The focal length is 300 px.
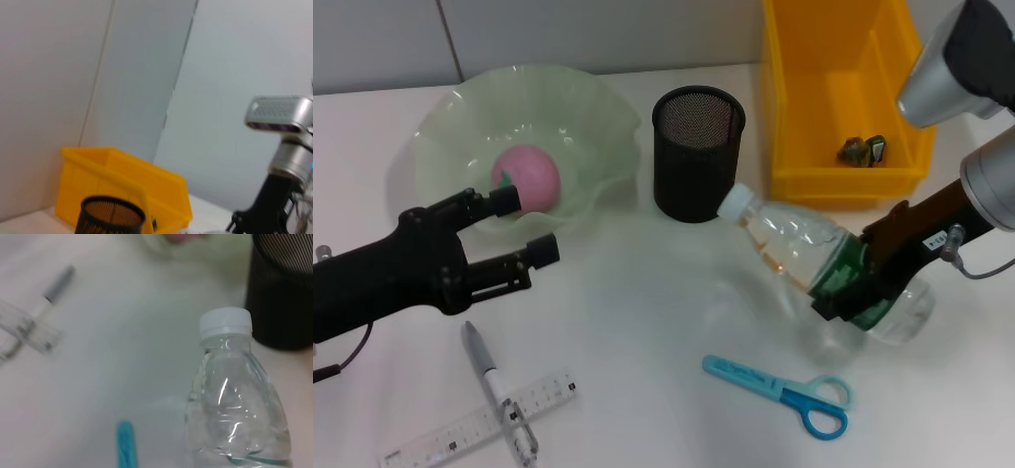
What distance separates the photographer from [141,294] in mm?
341

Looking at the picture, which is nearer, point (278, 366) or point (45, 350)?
point (278, 366)

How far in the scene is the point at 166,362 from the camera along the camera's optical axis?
0.971 ft

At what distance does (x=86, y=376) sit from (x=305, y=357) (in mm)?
212

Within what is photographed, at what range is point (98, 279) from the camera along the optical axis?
0.362 m

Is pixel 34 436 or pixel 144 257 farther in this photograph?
pixel 144 257

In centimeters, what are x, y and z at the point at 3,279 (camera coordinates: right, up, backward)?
(-20.3, 9.4, -38.9)

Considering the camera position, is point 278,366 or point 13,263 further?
point 13,263

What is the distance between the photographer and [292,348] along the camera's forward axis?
0.278 metres

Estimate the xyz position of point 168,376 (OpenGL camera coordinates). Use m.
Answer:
(0.008, -0.024, -0.288)

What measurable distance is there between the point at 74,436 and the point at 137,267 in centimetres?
20.7

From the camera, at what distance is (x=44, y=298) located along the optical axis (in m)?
0.352

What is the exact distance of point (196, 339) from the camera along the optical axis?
0.302 metres

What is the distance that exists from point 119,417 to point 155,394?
39mm

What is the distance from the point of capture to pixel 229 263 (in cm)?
34.1

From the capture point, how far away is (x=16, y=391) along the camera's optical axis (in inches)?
12.15

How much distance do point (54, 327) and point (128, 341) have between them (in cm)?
9.2

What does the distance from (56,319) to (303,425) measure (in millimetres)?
276

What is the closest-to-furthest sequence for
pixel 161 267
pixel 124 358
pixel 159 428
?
pixel 159 428
pixel 124 358
pixel 161 267

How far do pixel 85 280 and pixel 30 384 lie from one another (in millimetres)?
141

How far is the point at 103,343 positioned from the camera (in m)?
0.319

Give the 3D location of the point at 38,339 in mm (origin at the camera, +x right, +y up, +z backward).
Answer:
(-136, 13, -335)

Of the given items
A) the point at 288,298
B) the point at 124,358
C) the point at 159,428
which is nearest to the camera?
the point at 288,298
